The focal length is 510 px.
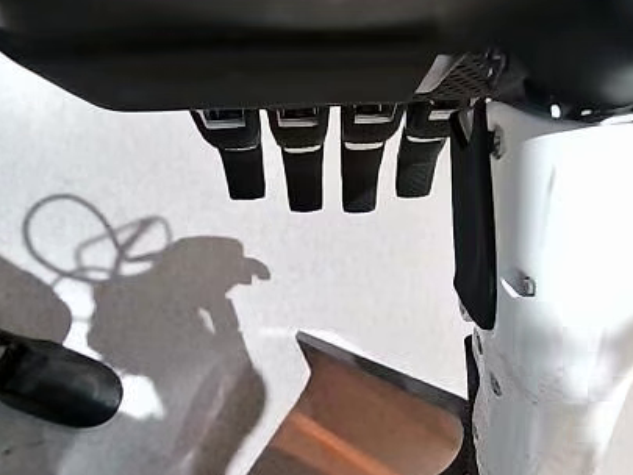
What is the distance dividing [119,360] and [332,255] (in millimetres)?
255

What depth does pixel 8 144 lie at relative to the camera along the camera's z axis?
1.651ft

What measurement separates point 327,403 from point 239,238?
20.8cm

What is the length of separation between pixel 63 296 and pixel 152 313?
0.273 ft

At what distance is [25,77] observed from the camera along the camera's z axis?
1.713ft

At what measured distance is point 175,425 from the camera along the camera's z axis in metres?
0.497

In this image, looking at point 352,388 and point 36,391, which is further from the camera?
point 352,388

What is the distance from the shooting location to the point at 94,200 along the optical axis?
20.42 inches

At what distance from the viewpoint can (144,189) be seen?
0.539 meters

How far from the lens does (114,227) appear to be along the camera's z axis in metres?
0.520

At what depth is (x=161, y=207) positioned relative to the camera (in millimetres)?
542

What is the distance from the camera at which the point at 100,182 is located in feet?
1.724

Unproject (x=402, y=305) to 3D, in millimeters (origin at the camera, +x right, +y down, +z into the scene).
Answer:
(105, 84, 618)

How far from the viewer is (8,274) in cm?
47.8

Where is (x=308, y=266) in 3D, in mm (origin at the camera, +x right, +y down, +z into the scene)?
(-10, 34, 586)

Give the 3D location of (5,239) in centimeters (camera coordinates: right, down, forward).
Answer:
(-29.4, 0.3, 48.3)

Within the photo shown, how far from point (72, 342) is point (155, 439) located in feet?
0.400

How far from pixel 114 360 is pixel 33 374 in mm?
82

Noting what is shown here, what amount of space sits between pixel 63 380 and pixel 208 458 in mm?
161
